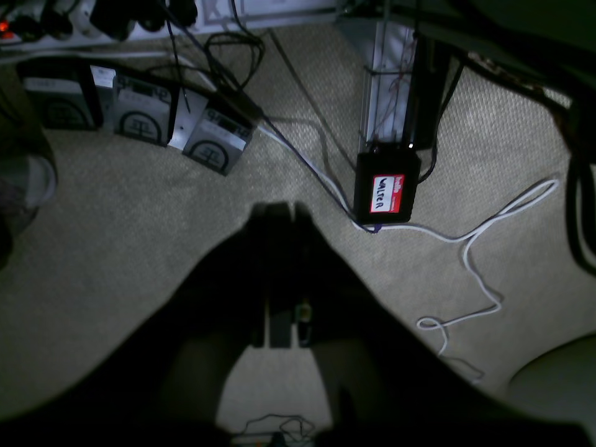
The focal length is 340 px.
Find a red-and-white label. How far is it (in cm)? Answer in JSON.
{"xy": [387, 192], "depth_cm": 55.3}
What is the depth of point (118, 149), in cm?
59.7
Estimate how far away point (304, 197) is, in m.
0.65
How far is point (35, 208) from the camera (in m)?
0.65
